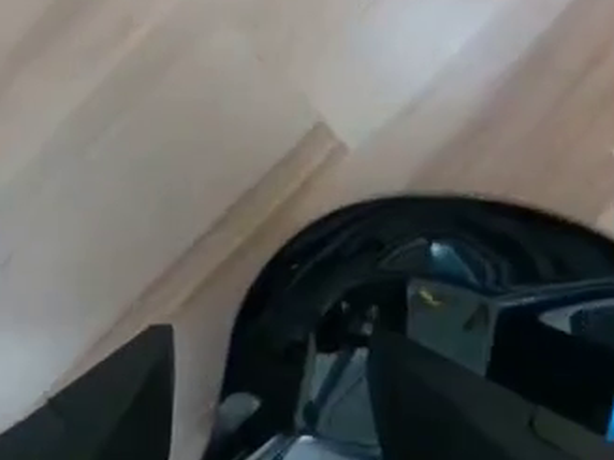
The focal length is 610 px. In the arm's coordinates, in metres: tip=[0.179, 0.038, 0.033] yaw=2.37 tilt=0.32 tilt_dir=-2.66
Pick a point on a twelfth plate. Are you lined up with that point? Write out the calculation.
Twelfth plate: at (307, 268)
Where the gripper would land: (256, 328)
Gap right in the image ≈ 0.012 m
Gap up in the image ≈ 0.015 m
Image right, in the arm's axes = (cos(yaw), sin(yaw)) = (cos(2.37), sin(2.37)) = (-0.717, 0.697)
Image up, in the arm's axes = (-sin(yaw), cos(yaw)) = (-0.697, -0.717)
Move = gap right × image right + gap up × image up = 0.012 × (-0.717, 0.697) + 0.015 × (-0.697, -0.717) = (-0.019, -0.002) m
Goal = tip + move = (0.179, 0.038) + (-0.019, -0.002) = (0.160, 0.036) m
Length of the move = √((-0.019)² + (-0.002)²) = 0.019 m
Lined up (within 0.02 m)? 0.019 < 0.02, so yes
